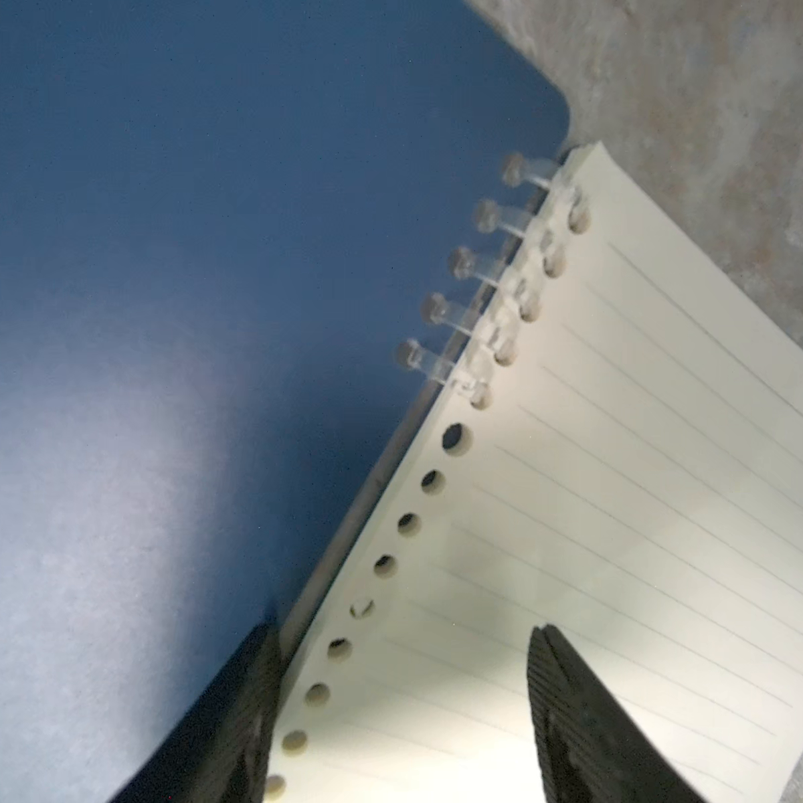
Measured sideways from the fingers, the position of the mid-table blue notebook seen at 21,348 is 6.6 centimetres to the left.
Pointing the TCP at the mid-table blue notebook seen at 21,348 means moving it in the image up.
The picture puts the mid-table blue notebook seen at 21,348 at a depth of 7.8 centimetres.
